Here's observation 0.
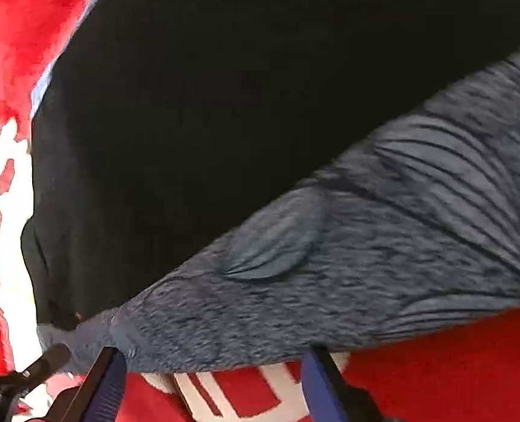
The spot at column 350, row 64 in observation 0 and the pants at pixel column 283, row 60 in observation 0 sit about 2.5 centimetres from each other.
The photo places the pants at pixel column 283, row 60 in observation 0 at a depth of 11.3 centimetres.
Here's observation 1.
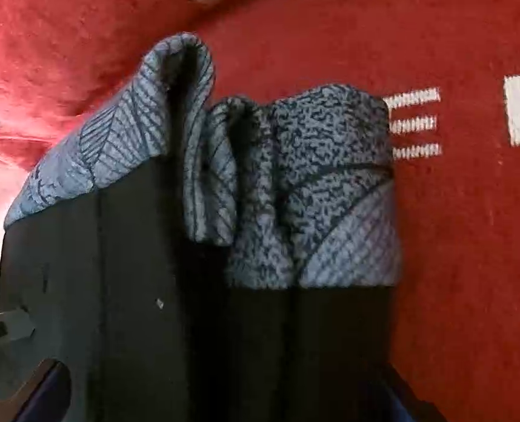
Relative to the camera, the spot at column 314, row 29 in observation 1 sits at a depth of 14.4 centimetres.
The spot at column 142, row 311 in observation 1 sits 10.0 centimetres from the camera.
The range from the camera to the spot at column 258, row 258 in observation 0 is 12.7 centimetres.
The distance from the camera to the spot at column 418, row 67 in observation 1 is 11.1 centimetres.
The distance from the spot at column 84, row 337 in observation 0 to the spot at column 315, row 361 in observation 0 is 20.6 centimetres.
